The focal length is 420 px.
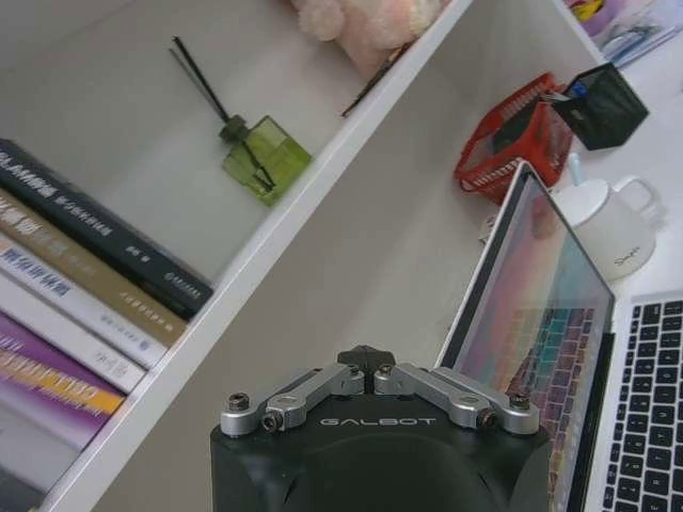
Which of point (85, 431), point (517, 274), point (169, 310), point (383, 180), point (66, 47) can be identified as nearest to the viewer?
point (85, 431)

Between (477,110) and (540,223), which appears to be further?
(477,110)

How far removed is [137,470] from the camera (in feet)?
0.991

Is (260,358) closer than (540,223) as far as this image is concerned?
No

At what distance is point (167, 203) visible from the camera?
33.6 centimetres

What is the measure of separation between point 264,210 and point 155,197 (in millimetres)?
90

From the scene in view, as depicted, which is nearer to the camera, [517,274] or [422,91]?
[517,274]

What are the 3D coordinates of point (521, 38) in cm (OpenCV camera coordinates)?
(20.4, -25.6, 47.8)

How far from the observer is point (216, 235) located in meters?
0.348

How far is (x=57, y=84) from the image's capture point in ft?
1.013

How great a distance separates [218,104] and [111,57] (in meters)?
0.087

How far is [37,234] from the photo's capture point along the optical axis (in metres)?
0.192

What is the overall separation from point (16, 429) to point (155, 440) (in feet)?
0.503

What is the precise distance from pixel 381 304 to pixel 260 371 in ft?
0.441

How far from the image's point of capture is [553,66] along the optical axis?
485 millimetres

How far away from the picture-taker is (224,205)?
359 mm

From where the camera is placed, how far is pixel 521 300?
0.263 m

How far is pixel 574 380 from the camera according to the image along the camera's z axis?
274 mm

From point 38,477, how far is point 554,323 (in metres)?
0.288

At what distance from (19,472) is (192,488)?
0.562 ft

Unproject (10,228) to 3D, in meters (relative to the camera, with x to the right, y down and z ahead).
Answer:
(-0.150, -0.015, 0.187)

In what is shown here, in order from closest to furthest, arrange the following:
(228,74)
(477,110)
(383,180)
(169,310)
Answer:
(169,310)
(228,74)
(383,180)
(477,110)

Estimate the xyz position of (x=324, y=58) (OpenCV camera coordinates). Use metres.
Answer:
(-0.020, -0.216, 0.444)
